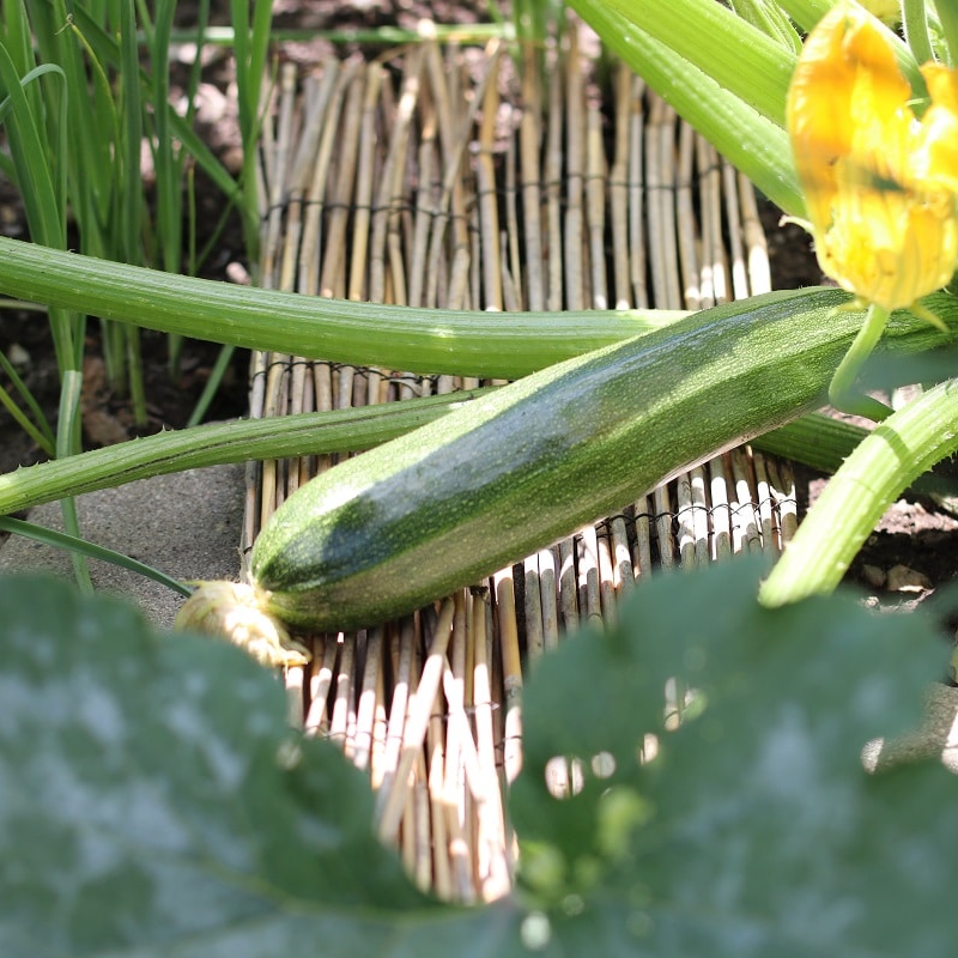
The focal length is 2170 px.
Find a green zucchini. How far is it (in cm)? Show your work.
Position in the image: (555, 455)
Edge pixels: (255, 588), (951, 301)
Span in pixels = sqrt((951 - 255)^2 + (588 - 301)^2) = 753 px
Real span: about 24.9 cm
Distance from the camera = focal length * real span / span in pixels = 2170 * 24.9 / 753 = 71.8 cm
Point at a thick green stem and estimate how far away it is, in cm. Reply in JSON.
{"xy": [302, 316], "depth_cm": 76.2}
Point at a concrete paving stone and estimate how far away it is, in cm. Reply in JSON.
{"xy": [146, 534], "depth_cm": 81.4}
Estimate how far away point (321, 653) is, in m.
0.734
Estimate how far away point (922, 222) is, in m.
0.616
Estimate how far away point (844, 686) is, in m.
0.501
